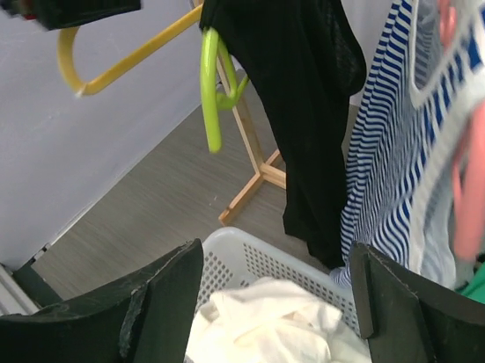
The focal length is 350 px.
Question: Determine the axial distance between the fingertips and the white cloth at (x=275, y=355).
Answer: 0.048 m.

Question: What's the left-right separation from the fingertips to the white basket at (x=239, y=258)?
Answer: Left 0.071 m.

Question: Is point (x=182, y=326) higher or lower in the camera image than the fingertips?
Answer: Lower.

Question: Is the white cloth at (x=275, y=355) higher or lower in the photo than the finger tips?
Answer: Lower.

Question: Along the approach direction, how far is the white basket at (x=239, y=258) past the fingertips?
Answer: 0.228 m.

